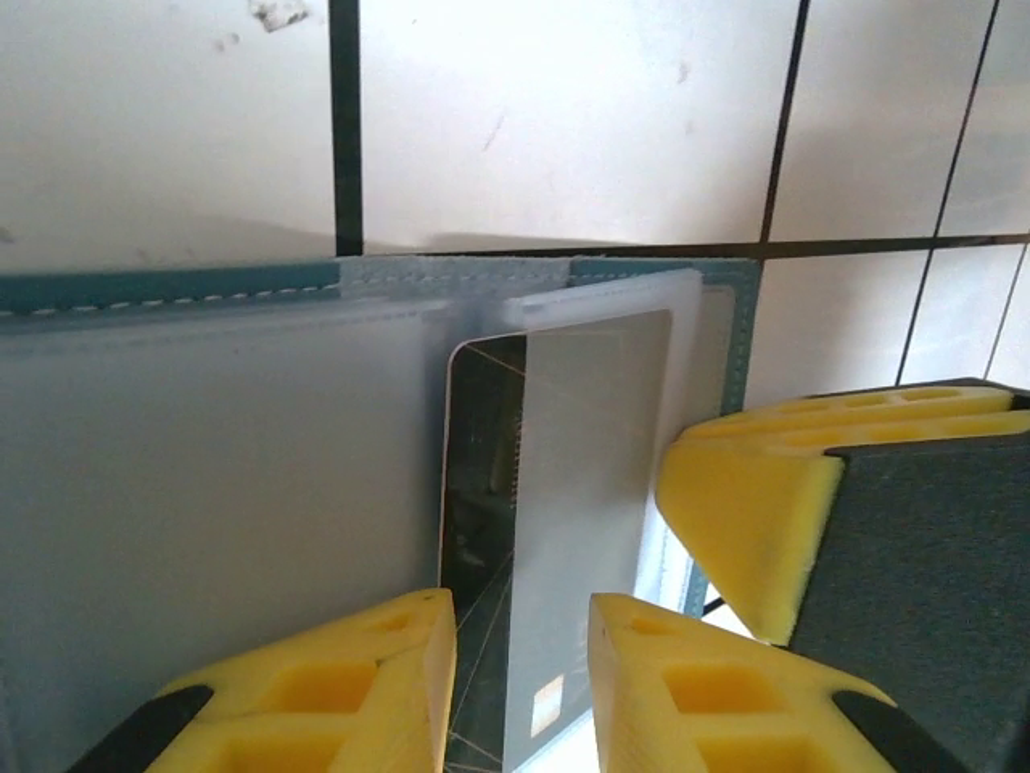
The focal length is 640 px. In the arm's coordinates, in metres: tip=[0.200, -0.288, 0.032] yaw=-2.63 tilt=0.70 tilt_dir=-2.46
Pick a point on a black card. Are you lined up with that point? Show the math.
Black card: pixel (556, 467)
Going straight down, the gripper lands at: (453, 566)
Offset right in the image ≈ 0.023 m
Offset up in the image ≈ 0.011 m
Image right, in the arm's axes = (cos(yaw), sin(yaw)) = (cos(-2.63), sin(-2.63)) = (-0.872, -0.490)
Image up, in the arm's axes = (-sin(yaw), cos(yaw)) = (0.490, -0.872)
Move = offset right × image right + offset up × image up = 0.023 × (-0.872, -0.490) + 0.011 × (0.490, -0.872) = (-0.015, -0.021) m
Target = tip + move = (0.200, -0.288) + (-0.015, -0.021) = (0.185, -0.309) m
Distance to move = √((-0.015)² + (-0.021)²) = 0.026 m
Lined up (within 0.02 m)? 0.026 ≥ 0.02, so no
